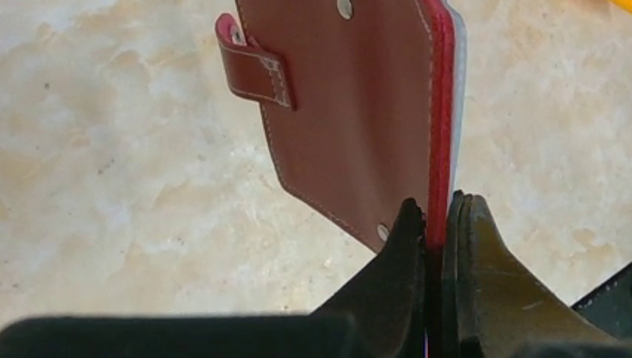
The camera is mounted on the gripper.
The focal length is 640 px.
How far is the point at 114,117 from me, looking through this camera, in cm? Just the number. 33.1
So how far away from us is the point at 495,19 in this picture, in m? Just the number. 0.451
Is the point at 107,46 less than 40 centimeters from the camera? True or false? True
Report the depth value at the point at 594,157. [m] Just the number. 0.495
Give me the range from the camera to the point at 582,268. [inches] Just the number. 18.9
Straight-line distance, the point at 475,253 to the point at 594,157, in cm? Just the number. 43.7
